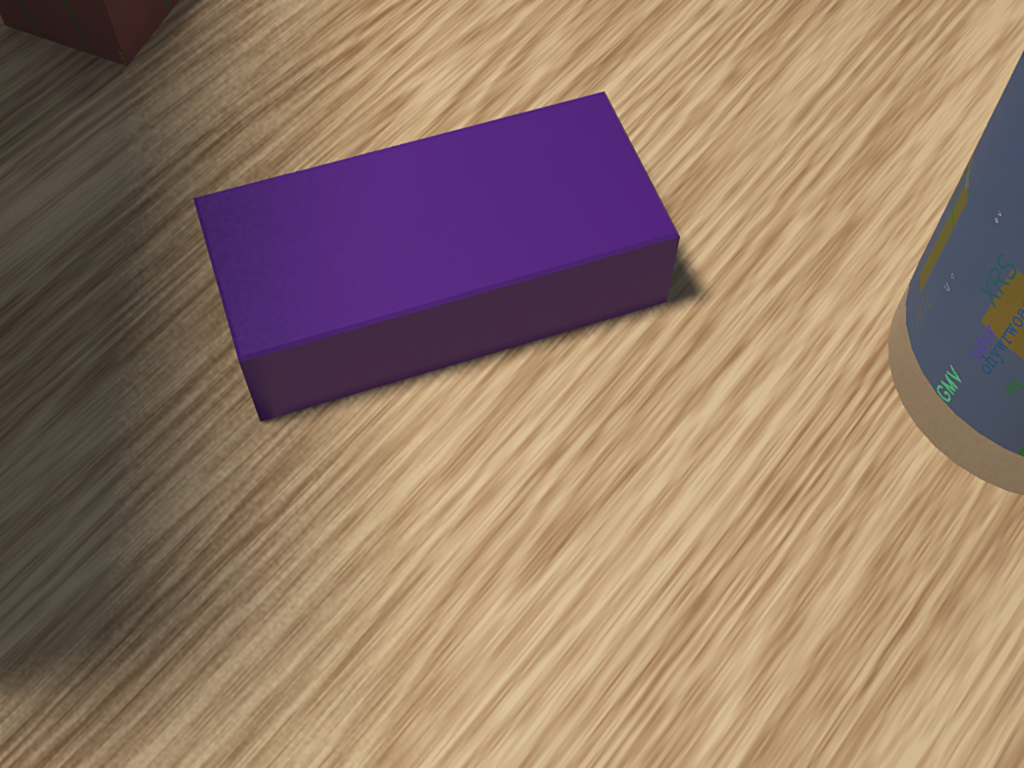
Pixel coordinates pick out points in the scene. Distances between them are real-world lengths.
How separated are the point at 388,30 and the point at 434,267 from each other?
0.105 meters

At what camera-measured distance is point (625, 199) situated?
0.276 metres

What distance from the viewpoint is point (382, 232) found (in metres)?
0.271

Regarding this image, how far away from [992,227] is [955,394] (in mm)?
44

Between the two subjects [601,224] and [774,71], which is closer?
[601,224]

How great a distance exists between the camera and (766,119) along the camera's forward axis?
324mm

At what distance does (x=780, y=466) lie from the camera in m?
0.273

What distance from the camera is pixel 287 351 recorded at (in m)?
0.257

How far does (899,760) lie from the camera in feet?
0.791

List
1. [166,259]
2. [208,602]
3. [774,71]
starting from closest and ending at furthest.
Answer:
1. [208,602]
2. [166,259]
3. [774,71]

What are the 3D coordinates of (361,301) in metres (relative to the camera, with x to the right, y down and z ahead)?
(-0.032, -0.017, 0.262)

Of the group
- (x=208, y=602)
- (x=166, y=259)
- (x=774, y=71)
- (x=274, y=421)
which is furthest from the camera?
(x=774, y=71)

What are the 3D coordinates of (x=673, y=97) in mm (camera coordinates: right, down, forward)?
(43, -76, 328)

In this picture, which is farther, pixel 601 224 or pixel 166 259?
pixel 166 259

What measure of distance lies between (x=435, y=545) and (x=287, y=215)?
0.080 metres

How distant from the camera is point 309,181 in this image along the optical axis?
0.278 m

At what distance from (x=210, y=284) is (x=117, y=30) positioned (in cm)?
7.9

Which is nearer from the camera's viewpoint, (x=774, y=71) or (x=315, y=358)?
(x=315, y=358)

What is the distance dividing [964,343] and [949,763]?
0.272 ft

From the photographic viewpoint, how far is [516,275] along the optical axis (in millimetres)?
265

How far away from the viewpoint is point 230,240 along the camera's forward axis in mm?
269

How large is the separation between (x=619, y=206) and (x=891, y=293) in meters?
0.073

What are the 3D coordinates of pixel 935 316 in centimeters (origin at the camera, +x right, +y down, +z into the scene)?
(8.8, -1.4, 25.7)
